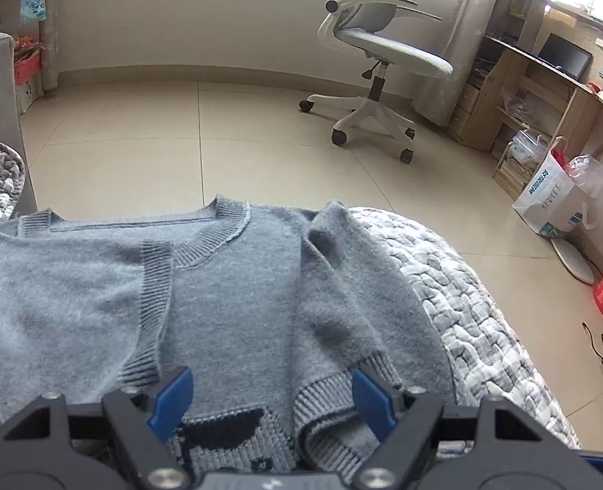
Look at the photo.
Between pixel (489,59) and pixel (356,441), the object deeper in the scene is pixel (489,59).
Weighing pixel (551,417) against pixel (13,173) for camera distance, the nearer is pixel (551,417).
The distance between the camera and pixel (80,53) comes out to 57 inches.
Relative to the camera, pixel (459,316) sits at a depth of 10 inches.
The straight-line distance between pixel (489,59) and pixel (356,441) is 91 inches.
In this image, the depth of pixel (206,122) is roughly 54 inches.
